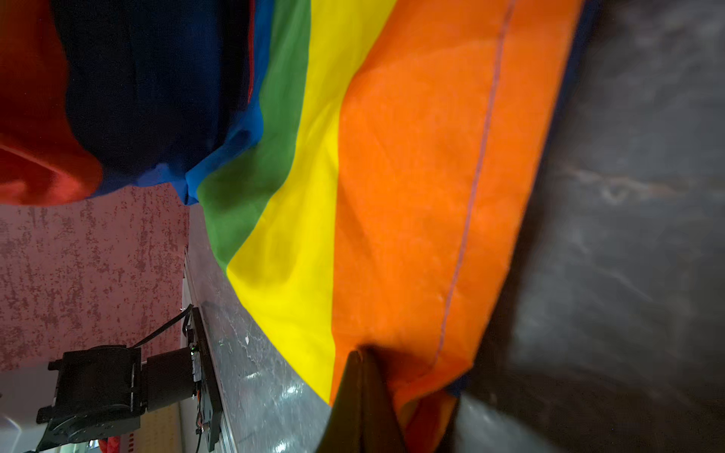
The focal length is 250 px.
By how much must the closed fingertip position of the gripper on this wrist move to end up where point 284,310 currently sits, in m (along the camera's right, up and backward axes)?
(-0.038, 0.006, -0.040)

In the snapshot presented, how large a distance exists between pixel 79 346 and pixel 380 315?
0.75m

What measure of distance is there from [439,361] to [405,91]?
0.07 meters

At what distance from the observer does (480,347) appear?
0.07 m

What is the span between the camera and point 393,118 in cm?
7.2

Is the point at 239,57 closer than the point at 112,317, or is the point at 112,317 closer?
the point at 239,57

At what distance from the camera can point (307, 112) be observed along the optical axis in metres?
0.12

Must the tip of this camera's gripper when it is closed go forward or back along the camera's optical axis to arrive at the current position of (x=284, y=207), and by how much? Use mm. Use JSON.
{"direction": "forward", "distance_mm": 37}

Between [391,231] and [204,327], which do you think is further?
[204,327]

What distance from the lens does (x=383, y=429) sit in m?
0.06

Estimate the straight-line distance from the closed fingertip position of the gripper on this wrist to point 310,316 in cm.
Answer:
3.4

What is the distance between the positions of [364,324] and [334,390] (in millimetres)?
42

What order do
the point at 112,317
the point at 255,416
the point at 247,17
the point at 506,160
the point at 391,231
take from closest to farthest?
1. the point at 506,160
2. the point at 391,231
3. the point at 247,17
4. the point at 255,416
5. the point at 112,317

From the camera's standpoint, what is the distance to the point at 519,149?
56 mm

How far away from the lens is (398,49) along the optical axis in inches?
2.61

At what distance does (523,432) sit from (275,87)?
16.6 cm

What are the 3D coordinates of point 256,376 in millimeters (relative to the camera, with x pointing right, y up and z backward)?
(-83, -120, -210)

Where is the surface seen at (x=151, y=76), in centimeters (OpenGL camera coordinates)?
(-12.7, 8.4, -15.7)

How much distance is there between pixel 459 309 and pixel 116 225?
66.8cm

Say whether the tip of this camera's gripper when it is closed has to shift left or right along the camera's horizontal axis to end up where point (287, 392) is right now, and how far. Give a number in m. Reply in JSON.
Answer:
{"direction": "left", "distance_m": 0.044}

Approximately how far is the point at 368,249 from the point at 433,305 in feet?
0.09

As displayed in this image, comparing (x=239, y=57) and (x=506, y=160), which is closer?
(x=506, y=160)

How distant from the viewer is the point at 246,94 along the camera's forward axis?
0.17 m

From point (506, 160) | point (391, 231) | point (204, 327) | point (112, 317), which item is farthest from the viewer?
point (112, 317)

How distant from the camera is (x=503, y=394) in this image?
63 mm

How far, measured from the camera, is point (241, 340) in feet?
0.79

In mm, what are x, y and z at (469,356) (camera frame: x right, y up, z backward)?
(30, -35, -70)
